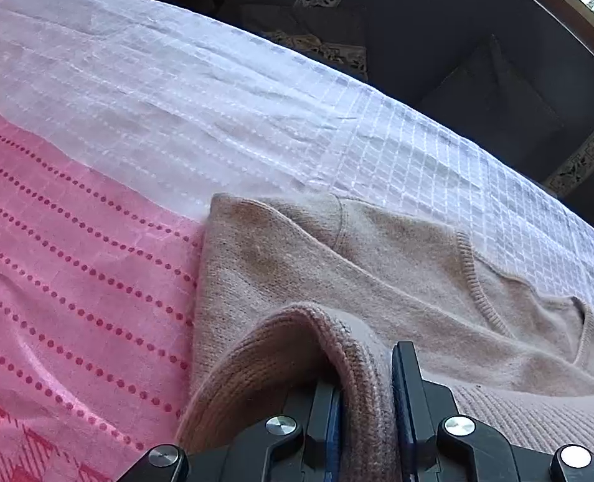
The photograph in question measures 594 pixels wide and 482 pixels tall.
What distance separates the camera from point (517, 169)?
3.575ft

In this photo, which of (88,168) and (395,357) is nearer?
(395,357)

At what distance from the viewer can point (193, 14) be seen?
0.359 meters

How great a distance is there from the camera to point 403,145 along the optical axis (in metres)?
0.332

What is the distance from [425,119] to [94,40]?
35.2cm

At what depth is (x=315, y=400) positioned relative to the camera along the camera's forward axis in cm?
9.0

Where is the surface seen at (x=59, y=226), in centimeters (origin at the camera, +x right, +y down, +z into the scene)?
(-12.5, -0.8, 17.2)

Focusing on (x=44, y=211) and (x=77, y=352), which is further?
(x=44, y=211)

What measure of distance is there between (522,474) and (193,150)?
0.237 metres

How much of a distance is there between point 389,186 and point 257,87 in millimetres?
140

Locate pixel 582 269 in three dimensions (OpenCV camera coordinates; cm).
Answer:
(32.2, 3.2, 34.7)

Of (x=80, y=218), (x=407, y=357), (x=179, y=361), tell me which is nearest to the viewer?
(x=407, y=357)

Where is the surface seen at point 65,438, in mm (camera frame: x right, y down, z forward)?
(-97, 75, 118)

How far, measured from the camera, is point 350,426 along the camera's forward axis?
0.086 m

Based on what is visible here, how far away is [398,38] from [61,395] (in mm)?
1130

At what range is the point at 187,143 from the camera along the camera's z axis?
0.781ft

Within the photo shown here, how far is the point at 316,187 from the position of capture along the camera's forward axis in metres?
0.257

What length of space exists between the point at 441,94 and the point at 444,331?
968 mm

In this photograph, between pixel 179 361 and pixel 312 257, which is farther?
pixel 312 257

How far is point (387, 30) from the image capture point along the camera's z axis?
3.178 feet

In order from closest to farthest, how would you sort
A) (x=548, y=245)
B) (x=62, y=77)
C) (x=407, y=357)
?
(x=407, y=357)
(x=62, y=77)
(x=548, y=245)

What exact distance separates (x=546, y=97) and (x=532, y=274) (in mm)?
955

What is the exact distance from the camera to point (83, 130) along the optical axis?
213mm
